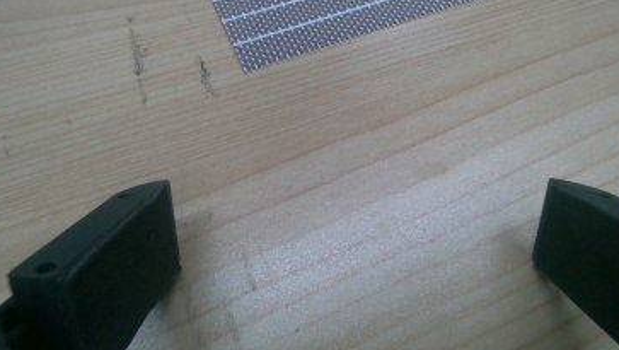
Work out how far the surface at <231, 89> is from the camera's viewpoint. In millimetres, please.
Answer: 123 millimetres
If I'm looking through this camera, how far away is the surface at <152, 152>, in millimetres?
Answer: 114 millimetres
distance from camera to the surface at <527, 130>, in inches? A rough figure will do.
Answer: 4 inches
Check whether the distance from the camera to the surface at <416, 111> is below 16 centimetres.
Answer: yes
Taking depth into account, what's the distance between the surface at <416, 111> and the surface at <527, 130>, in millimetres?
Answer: 35 millimetres
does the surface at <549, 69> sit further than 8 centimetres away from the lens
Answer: yes
